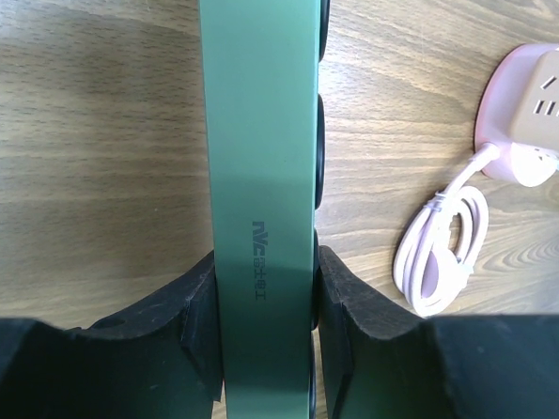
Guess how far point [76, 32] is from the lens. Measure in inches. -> The camera is 4.9 in from point [76, 32].
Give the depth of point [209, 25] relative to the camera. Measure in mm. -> Estimated at 84 mm.
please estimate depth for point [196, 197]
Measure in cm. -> It's roughly 16.7 cm from the lens.
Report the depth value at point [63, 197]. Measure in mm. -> It's roughly 139 mm from the lens.
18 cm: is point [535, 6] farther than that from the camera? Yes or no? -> Yes
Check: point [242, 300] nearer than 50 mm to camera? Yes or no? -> No
